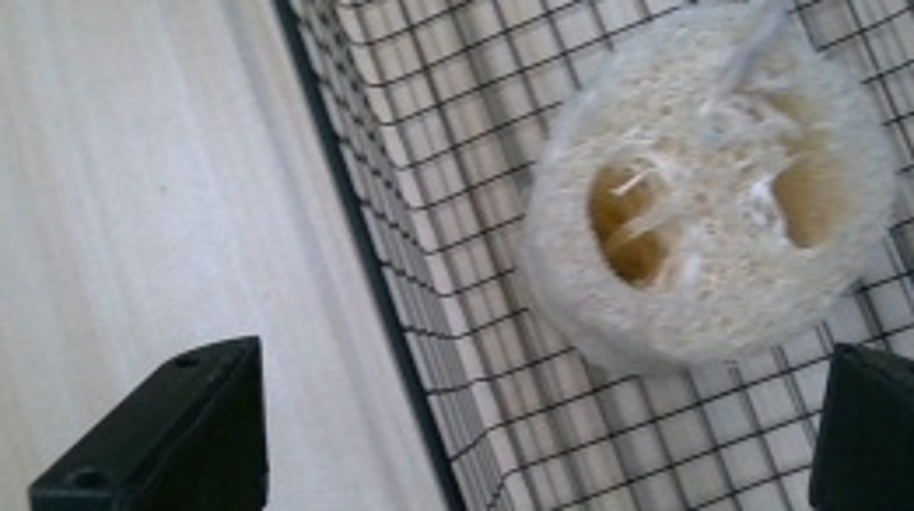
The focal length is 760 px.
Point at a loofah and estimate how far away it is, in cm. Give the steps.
Pixel: (716, 183)
Edge pixels: (585, 81), (820, 316)
Span in pixels = sqrt((820 - 585)^2 + (316 - 81)^2) = 332 px
Actual span: about 5.9 cm
Depth = focal length * actual span / span in pixels = 760 * 5.9 / 332 = 13.5 cm
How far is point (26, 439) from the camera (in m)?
0.234
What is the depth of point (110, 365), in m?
0.232
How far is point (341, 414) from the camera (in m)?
0.222
